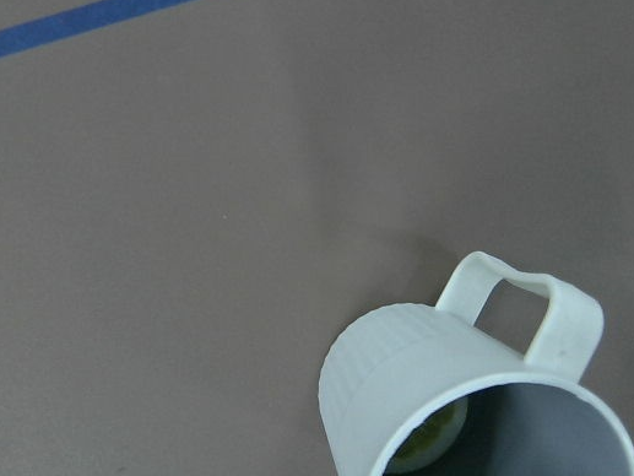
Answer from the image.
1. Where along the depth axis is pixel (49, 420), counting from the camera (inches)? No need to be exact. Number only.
9
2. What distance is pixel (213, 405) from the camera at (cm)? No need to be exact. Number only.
25
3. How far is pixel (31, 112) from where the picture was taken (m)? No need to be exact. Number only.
0.22
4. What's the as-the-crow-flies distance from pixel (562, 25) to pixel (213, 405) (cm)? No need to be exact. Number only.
22
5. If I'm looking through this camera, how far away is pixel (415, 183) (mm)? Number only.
248
